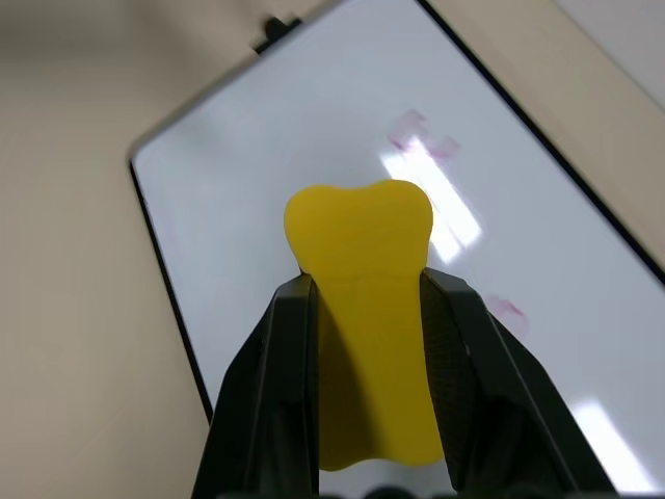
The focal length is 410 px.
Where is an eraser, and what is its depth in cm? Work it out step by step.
Pixel: (364, 311)
Edges: (356, 187), (372, 458)
Apparent size = √((372 − 356)² + (458 − 187)²) = 271 px
Physical size ≈ 6.5 cm
Distance = focal length × physical size ÷ apparent size = 410 × 6.5 ÷ 271 = 9.8 cm
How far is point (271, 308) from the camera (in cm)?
8.0
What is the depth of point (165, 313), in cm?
22.6
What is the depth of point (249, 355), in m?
0.07
